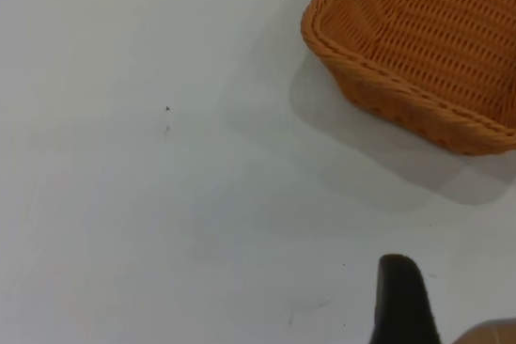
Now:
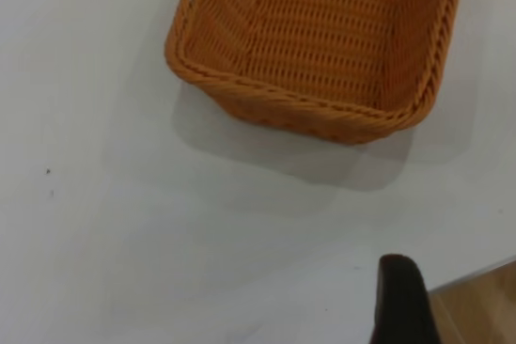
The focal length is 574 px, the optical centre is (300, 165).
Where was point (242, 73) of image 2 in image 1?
[367, 58]
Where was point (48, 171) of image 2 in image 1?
[167, 108]
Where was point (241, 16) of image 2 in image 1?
[378, 4]
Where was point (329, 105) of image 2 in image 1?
[449, 108]
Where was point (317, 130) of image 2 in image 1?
[427, 130]
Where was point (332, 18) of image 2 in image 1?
[469, 25]
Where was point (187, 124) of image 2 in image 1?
[301, 96]
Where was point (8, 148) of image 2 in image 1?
[137, 80]
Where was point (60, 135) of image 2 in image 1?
[184, 79]
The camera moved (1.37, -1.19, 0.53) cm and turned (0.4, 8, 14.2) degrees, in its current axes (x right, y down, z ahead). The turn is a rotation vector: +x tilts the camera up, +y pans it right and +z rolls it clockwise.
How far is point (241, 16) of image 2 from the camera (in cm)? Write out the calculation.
Match in image 1: (378, 4)
Lens distortion: small
With the camera's turn undone = (378, 4) rotated by (-0.4, -8, -14.2) degrees = (257, 5)
Shift in x = 257 - 241 = 16 px
Pixels from centre = 257 - 300 = -43 px
Depth = (focal length · move right - pixels from centre · move ahead) / shift = (574 · 1.37 - (-43) · 0.53) / 16 = (786.38 - (-22.79)) / 16 = 809.17 / 16 = 50.6 cm
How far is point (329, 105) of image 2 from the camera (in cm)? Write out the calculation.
Match in image 1: (449, 108)
Lens distortion: small
With the camera's turn undone = (449, 108) rotated by (-0.4, -8, -14.2) degrees = (349, 89)
Shift in x = 349 - 329 = 20 px
Pixels from centre = 349 - 300 = 49 px
Depth = (focal length · move right - pixels from centre · move ahead) / shift = (574 · 1.37 - 49 · 0.53) / 20 = (786.38 - 25.97) / 20 = 760.41 / 20 = 38.0 cm
